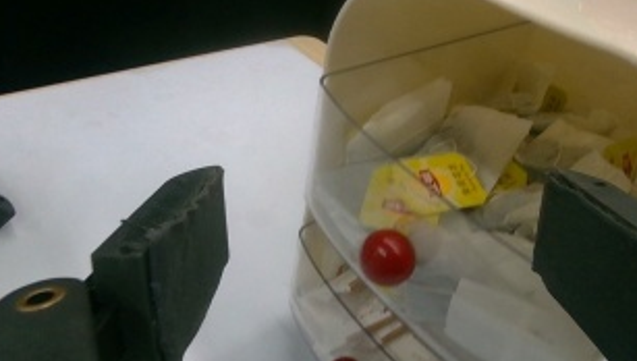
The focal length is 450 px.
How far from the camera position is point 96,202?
0.319m

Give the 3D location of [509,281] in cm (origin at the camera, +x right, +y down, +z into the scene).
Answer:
(5.4, 2.9, 12.6)

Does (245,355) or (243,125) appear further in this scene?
(243,125)

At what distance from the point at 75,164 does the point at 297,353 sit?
0.219 m

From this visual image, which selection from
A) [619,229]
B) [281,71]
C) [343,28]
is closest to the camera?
[619,229]

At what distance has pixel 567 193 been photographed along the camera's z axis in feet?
0.275

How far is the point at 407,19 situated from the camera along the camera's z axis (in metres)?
0.161

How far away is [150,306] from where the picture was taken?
66 millimetres

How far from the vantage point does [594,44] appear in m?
0.090

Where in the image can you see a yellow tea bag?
[426, 185]

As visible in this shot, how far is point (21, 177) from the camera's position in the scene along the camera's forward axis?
0.328m

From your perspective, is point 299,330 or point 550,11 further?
point 299,330

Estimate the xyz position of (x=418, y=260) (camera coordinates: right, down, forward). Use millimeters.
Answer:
(32, 26, 145)

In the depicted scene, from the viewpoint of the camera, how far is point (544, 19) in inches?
3.81

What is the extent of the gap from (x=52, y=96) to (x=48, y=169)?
3.85 inches

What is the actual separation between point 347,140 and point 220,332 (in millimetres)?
153

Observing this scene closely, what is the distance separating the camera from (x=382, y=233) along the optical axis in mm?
145

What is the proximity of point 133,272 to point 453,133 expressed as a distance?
15.9 centimetres
